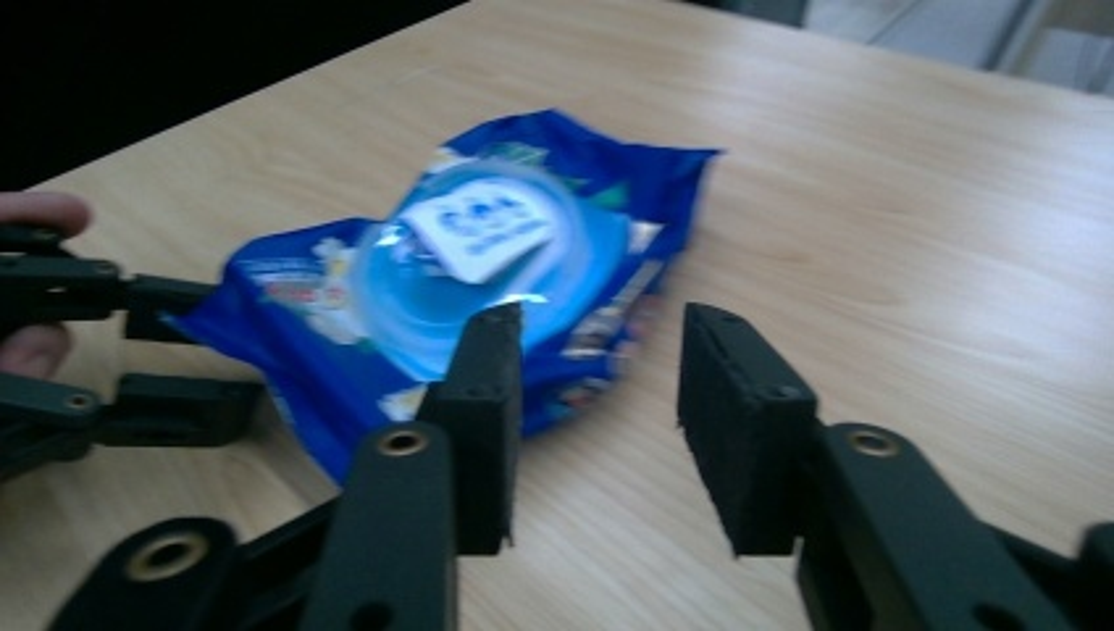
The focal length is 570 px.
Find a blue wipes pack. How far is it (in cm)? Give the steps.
Location: (539, 222)
Endpoints: (277, 396), (701, 181)
Size in pixels = sqrt((701 - 277)^2 + (396 - 181)^2) = 475 px
True size: about 18.7 cm
Depth = focal length * true size / size in pixels = 570 * 18.7 / 475 = 22.4 cm
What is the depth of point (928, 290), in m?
0.244
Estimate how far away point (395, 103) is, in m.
0.384
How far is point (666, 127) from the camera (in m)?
0.345
